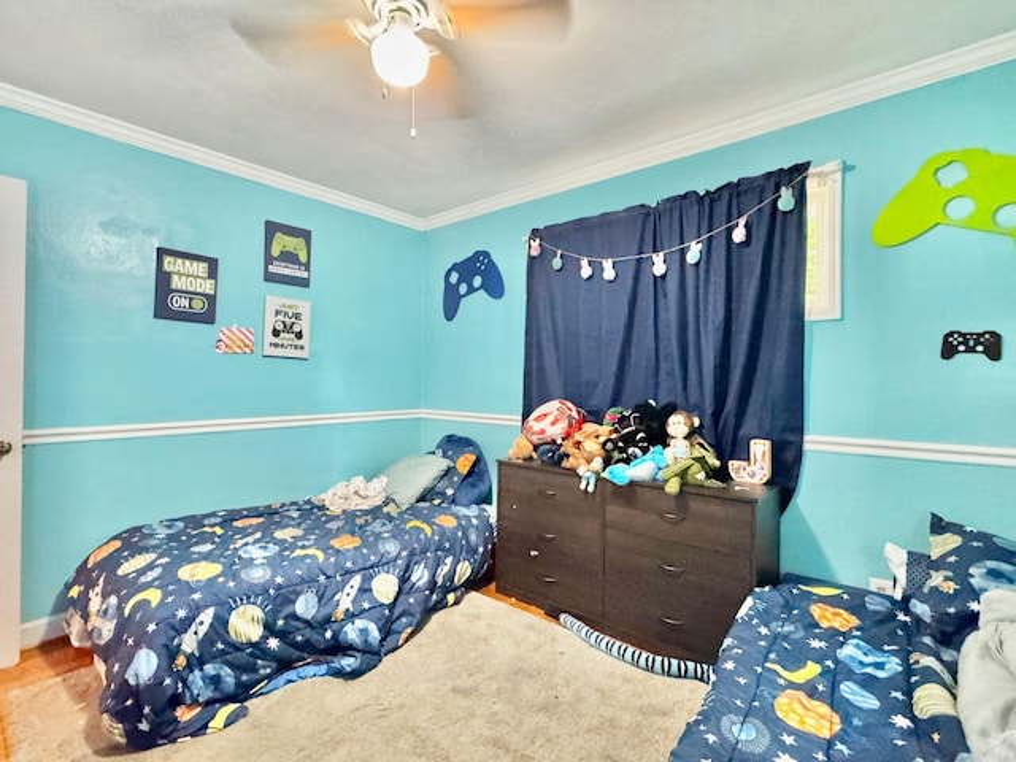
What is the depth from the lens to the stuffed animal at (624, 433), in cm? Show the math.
Edges: (626, 408), (626, 464)
Real size across the view ≈ 26.8 cm
Apparent size = 464 - 408 = 56 px
Focal length ≈ 490 px
Depth = focal length × real size / apparent size = 490 × 26.8 / 56 = 234.5 cm
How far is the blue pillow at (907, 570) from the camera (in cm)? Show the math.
Edges: (898, 545), (898, 599)
Real size across the view ≈ 18.4 cm
Apparent size = 599 - 545 = 54 px
Depth = focal length × real size / apparent size = 490 × 18.4 / 54 = 167.0 cm
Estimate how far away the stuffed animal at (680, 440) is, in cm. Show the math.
Edges: (676, 410), (674, 463)
Real size across the view ≈ 24.4 cm
Apparent size = √((676 - 674)² + (463 - 410)²) = 53 px
Depth = focal length × real size / apparent size = 490 × 24.4 / 53 = 225.6 cm
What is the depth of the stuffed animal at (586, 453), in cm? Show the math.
Edges: (598, 423), (581, 491)
Real size across the view ≈ 34.7 cm
Apparent size = √((598 - 581)² + (491 - 423)²) = 70 px
Depth = focal length × real size / apparent size = 490 × 34.7 / 70 = 242.9 cm
